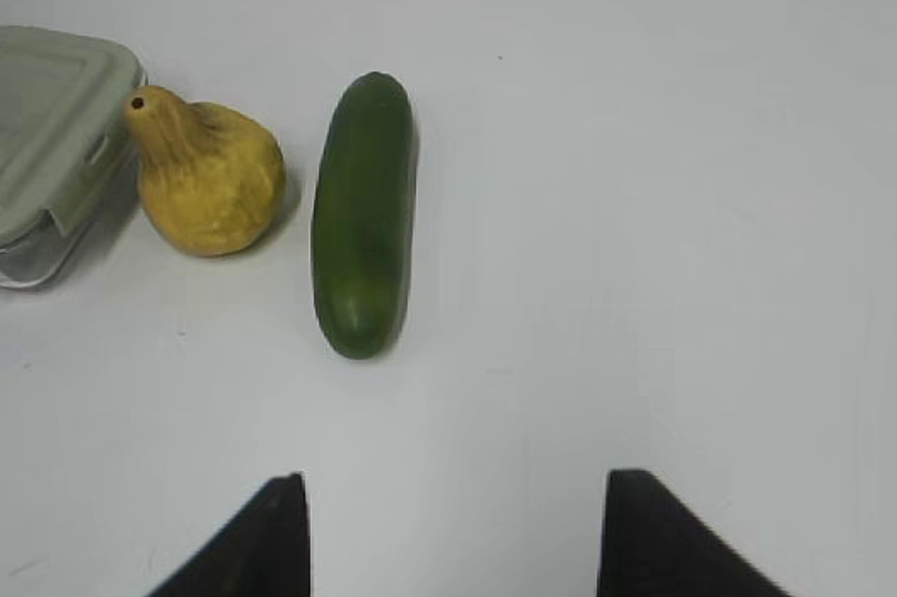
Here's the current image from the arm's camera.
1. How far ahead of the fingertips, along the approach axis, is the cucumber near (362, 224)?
27.5 centimeters.
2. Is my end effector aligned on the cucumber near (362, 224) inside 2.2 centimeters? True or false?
False.
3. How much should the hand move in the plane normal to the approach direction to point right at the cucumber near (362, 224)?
Left: 3.7 centimeters, down: 3.1 centimeters.
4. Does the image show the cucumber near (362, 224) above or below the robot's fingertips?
Above.
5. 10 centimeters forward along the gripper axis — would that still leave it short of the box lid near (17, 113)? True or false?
True.
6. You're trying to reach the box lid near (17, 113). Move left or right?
Left.
